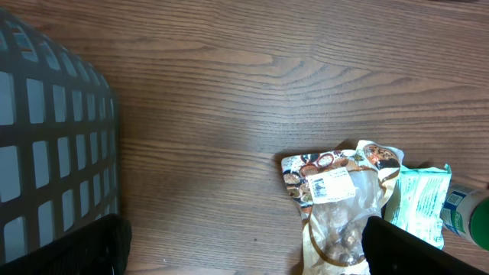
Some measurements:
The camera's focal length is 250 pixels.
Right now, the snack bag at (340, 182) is 0.22 m from the gripper tips.
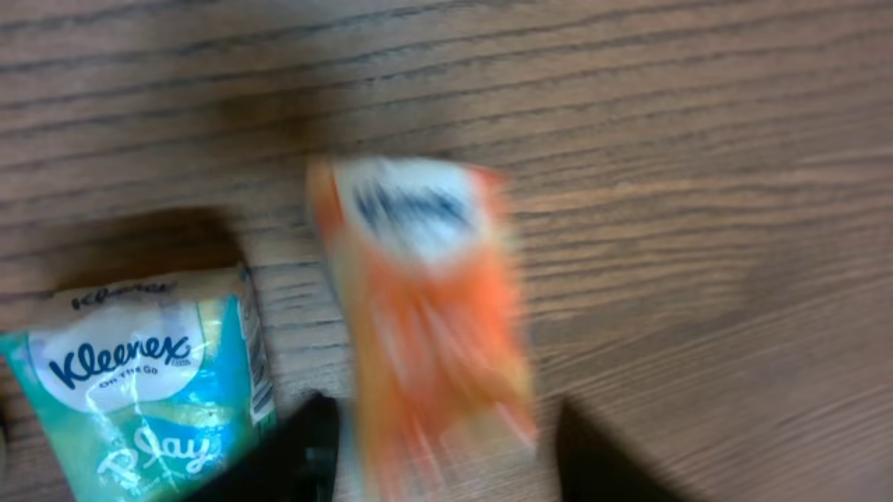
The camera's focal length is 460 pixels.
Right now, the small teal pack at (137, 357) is 0.08 m from the gripper tips.
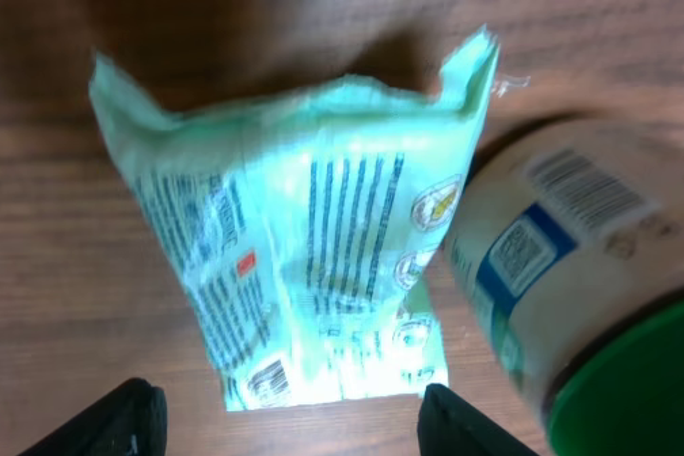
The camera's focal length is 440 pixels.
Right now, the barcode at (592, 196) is 0.08 m from the gripper tips.
